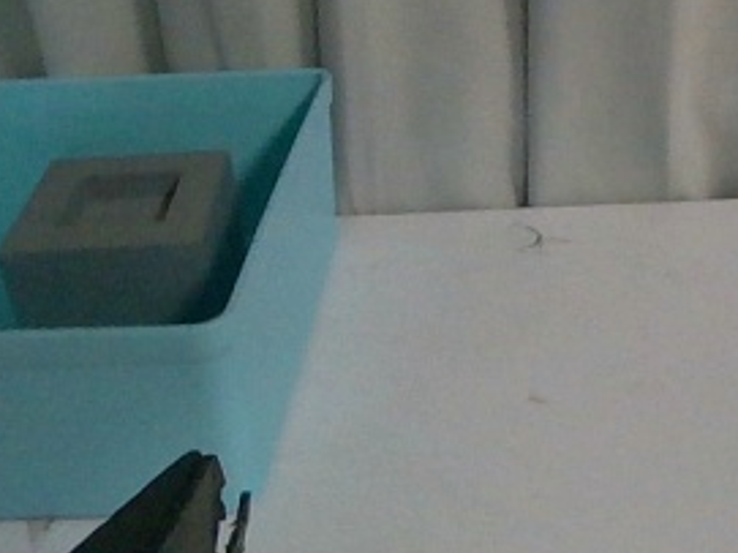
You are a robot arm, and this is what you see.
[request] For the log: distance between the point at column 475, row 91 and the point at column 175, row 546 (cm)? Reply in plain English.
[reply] The distance separating the point at column 475, row 91 and the point at column 175, row 546 is roughly 54.4 cm.
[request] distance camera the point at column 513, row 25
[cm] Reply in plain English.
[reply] The estimated depth of the point at column 513, row 25 from the camera is 59.3 cm.
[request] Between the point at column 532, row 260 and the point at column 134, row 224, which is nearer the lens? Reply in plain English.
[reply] When the point at column 134, row 224 and the point at column 532, row 260 are compared by distance to the camera, the closer is the point at column 134, row 224.
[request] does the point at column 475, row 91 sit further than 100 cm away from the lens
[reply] no
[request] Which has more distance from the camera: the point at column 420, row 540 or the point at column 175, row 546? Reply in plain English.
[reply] Of the point at column 175, row 546 and the point at column 420, row 540, the more remote from the camera is the point at column 420, row 540.
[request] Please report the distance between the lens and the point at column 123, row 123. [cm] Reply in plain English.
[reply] The camera is separated from the point at column 123, row 123 by 62.8 cm.
